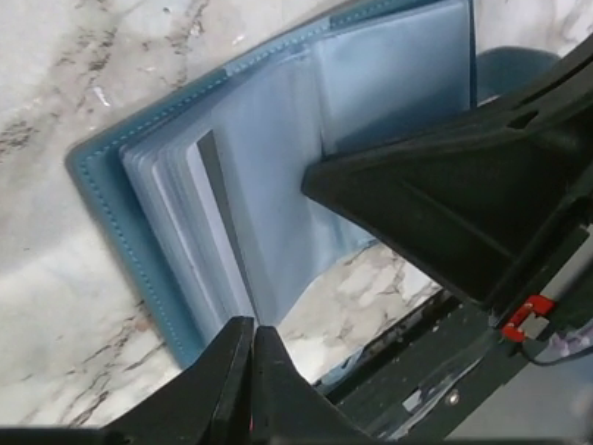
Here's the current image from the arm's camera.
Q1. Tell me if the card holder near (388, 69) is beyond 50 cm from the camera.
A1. No.

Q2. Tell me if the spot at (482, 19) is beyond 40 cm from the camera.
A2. No.

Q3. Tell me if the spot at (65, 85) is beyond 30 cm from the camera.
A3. No.

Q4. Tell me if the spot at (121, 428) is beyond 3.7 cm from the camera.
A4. Yes.

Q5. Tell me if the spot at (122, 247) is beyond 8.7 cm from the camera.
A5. Yes.

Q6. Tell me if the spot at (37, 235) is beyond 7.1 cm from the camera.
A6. Yes.

